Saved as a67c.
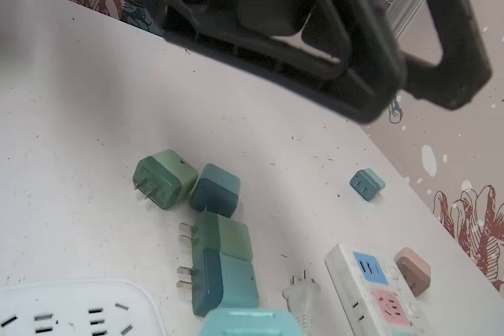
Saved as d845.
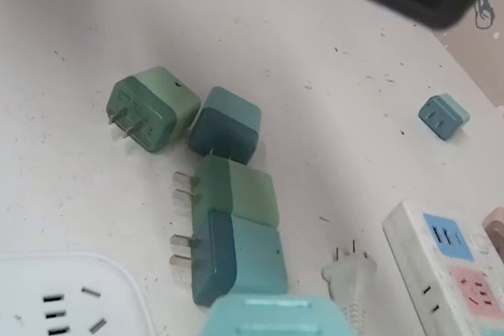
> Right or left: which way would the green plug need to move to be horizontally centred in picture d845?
right
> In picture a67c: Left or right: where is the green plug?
left
